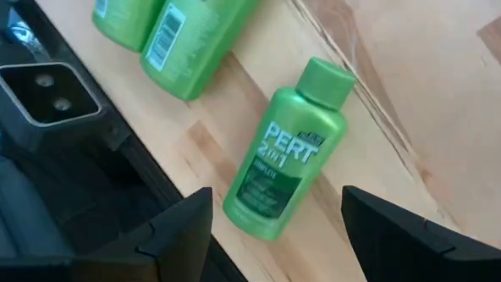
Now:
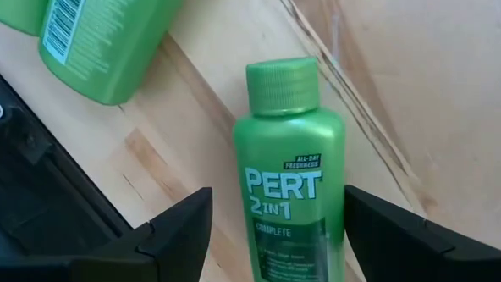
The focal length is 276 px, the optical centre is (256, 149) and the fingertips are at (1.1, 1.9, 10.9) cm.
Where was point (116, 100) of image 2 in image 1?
[191, 97]
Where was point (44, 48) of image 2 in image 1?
[146, 60]
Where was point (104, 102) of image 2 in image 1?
[183, 99]
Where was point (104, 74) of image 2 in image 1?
[187, 78]
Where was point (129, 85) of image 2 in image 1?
[200, 87]
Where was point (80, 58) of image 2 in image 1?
[172, 67]
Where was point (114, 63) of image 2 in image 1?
[194, 71]
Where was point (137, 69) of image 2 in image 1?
[208, 75]
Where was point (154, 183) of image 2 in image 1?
[208, 163]
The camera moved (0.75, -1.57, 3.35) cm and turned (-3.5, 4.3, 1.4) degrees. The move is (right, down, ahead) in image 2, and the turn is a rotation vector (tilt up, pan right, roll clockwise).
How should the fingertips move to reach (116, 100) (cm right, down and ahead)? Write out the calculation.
Same point in image 1: (191, 97)
Lens distortion: small
Without the rotation = (191, 97) rotated by (3.5, -4.3, -1.4) degrees = (166, 80)
Parallax in x = 166 − 116 = 50 px
Pixels from centre = 166 − 256 = -90 px
Depth = (focal length × move right − pixels from centre × move ahead) / parallax = (276 × 0.75 − (-90) × 3.35) / 50 = (207 − (-301.5)) / 50 = 508.5 / 50 = 10.2 cm
Right of the camera = (x − centre x) × depth / focal length = (116 − 256) × 10.2 / 276 = -5.2 cm
Down from the camera = (y − centre y) × depth / focal length = (100 − 149) × 10.2 / 276 = -1.8 cm
Offset = (right, down, depth) − fingertips = (-5.2, -1.8, 10.2) − (1.1, 1.9, 10.9) = (-6.3, -3.7, -0.7) cm
Between the fingers? no
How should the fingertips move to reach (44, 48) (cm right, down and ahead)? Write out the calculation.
Same point in image 1: (146, 60)
Lens distortion: small
Without the rotation = (146, 60) rotated by (3.5, -4.3, -1.4) degrees = (116, 41)
Parallax in x = 116 − 44 = 72 px
Pixels from centre = 116 − 256 = -140 px
Depth = (focal length × move right − pixels from centre × move ahead) / parallax = (276 × 0.75 − (-140) × 3.35) / 72 = (207 − (-469)) / 72 = 676 / 72 = 9.4 cm
Right of the camera = (x − centre x) × depth / focal length = (44 − 256) × 9.4 / 276 = -7.2 cm
Down from the camera = (y − centre y) × depth / focal length = (48 − 149) × 9.4 / 276 = -3.4 cm
Offset = (right, down, depth) − fingertips = (-7.2, -3.4, 9.4) − (1.1, 1.9, 10.9) = (-8.3, -5.3, -1.5) cm
Between the fingers? no
